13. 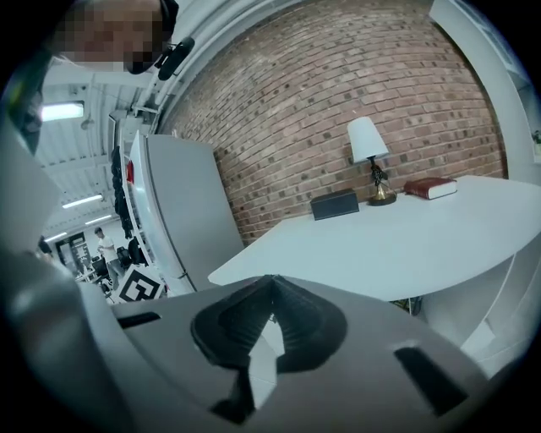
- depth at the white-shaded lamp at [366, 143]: 16 inches
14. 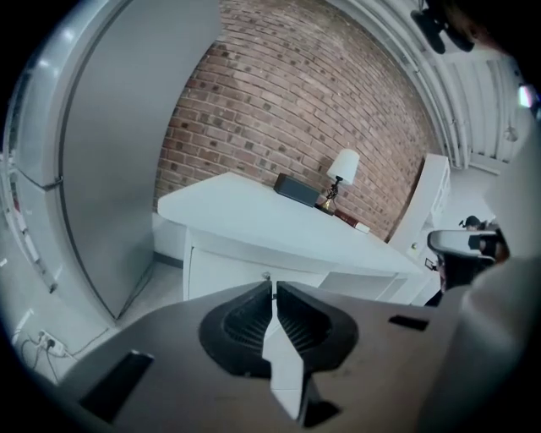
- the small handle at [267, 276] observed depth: 10 inches
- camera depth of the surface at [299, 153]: 27 inches
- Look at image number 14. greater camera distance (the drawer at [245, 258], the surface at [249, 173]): The surface at [249, 173]
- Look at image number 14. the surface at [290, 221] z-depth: 11 inches
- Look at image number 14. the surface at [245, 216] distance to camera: 8 inches
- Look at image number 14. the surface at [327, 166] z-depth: 29 inches
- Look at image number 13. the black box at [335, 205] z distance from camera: 20 inches
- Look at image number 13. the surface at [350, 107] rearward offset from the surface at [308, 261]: 8 inches
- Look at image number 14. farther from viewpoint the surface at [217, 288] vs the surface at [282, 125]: The surface at [282, 125]
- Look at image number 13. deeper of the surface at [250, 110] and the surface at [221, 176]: The surface at [221, 176]
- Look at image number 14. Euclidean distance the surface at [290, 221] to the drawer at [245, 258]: 5 inches
